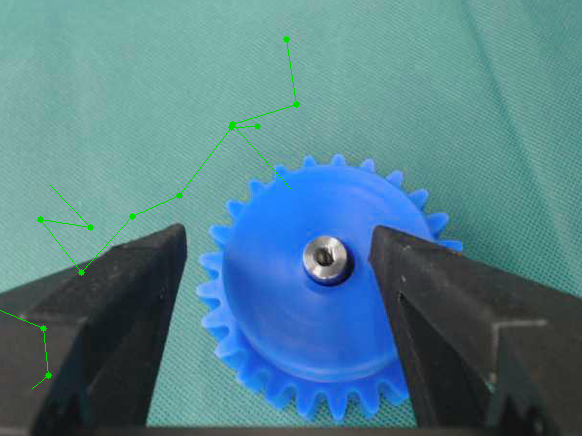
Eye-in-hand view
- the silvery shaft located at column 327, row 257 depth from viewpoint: 0.170 meters
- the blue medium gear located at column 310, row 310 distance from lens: 0.166 meters
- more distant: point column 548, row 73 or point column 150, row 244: point column 548, row 73
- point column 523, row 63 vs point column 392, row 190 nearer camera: point column 392, row 190
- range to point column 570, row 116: 0.231 meters
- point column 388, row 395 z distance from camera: 0.180 meters
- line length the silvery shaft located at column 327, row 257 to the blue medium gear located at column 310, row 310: 0.015 meters
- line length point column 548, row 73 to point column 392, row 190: 0.103 meters
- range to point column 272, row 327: 0.165 meters
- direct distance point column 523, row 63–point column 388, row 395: 0.140 meters
